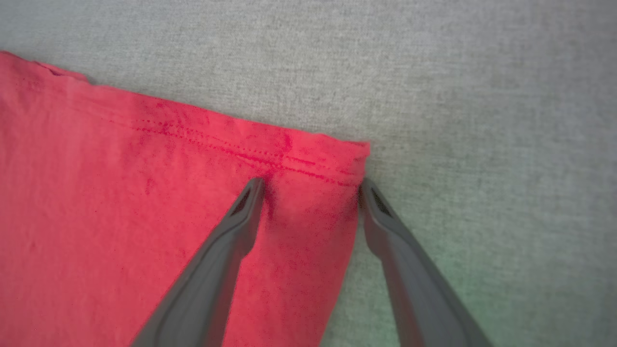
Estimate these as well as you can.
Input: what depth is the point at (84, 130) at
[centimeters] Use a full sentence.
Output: The distance from the camera to the point at (84, 130) is 14 cm.
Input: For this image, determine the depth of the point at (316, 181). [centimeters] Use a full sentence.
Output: The estimated depth of the point at (316, 181) from the camera is 11 cm.
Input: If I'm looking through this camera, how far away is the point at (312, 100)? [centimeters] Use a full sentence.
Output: The camera sees the point at (312, 100) at a depth of 12 cm.
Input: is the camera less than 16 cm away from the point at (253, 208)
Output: yes
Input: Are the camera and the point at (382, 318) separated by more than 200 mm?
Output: no
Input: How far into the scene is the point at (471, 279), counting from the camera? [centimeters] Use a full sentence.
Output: The camera sees the point at (471, 279) at a depth of 10 cm.
